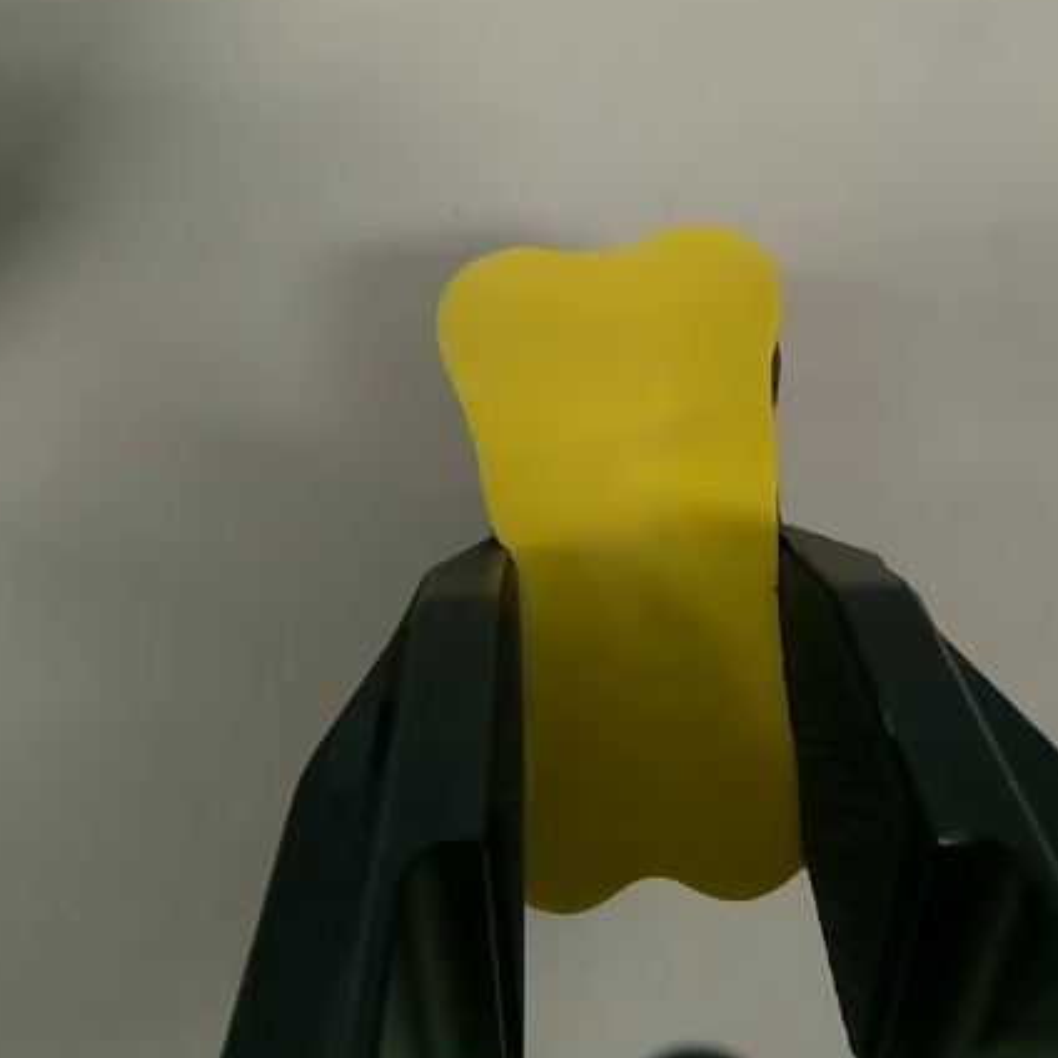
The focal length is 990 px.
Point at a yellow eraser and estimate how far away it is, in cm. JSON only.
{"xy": [612, 370], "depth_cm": 9.7}
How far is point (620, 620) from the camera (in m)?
0.091
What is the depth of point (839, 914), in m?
0.076
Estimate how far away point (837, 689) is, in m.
0.075
